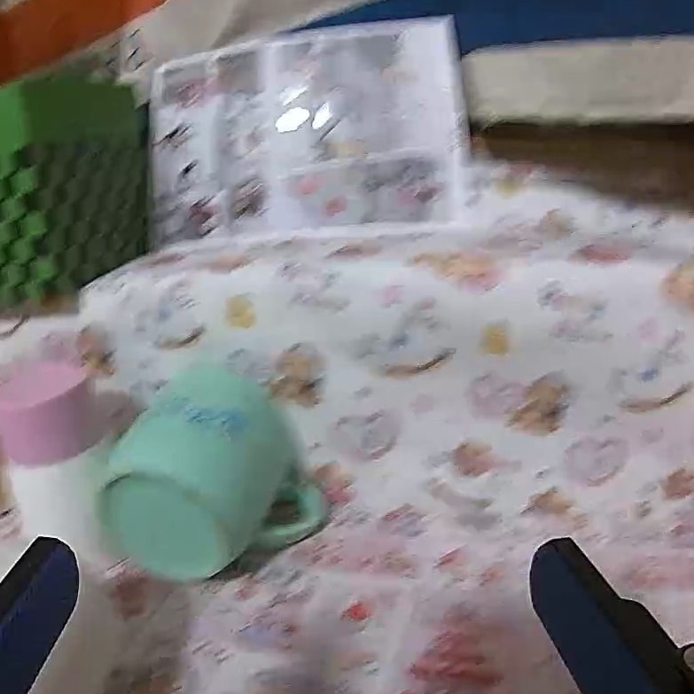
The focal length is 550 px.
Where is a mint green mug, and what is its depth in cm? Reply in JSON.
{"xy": [195, 480], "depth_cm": 23.9}
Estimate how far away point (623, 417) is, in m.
0.254
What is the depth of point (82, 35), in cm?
34.5
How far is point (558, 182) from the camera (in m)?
0.321
